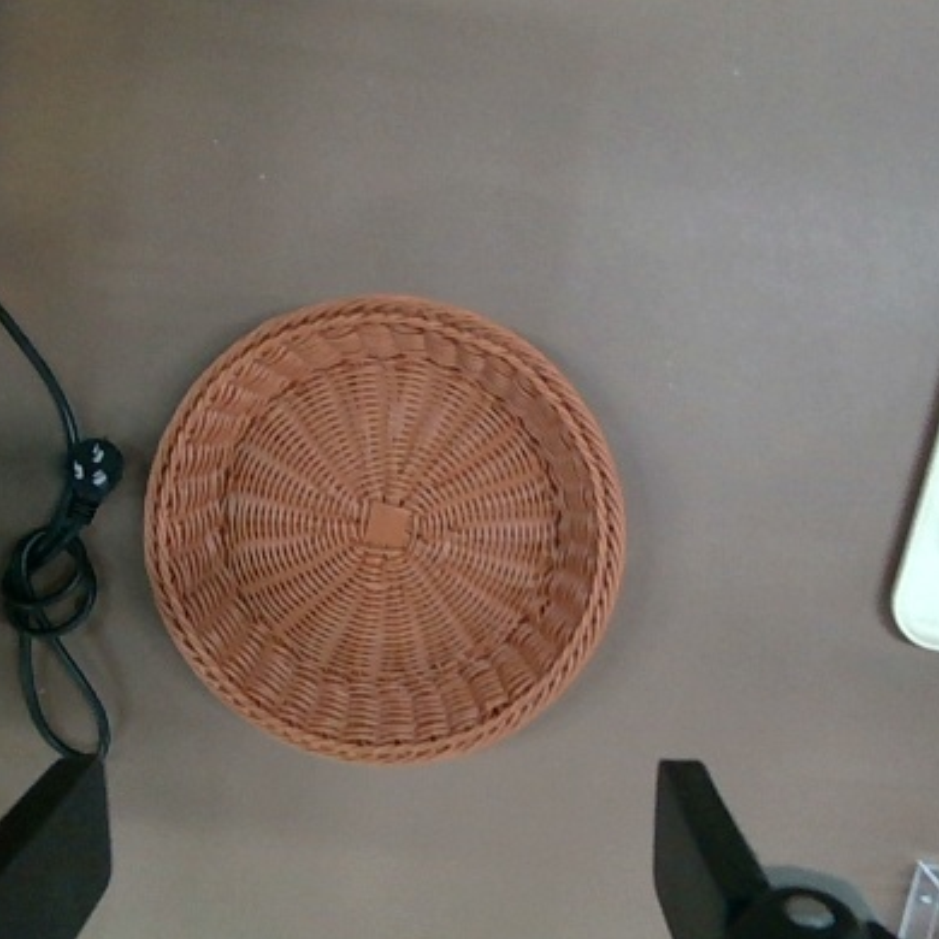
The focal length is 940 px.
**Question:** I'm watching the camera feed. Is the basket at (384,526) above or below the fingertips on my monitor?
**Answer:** Above.

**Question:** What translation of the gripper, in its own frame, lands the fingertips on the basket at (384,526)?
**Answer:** 34 mm left; 55 mm down; 439 mm forward.

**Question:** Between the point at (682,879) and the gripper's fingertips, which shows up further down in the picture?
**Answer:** The point at (682,879).

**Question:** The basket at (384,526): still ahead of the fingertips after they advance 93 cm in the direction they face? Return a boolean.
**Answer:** False

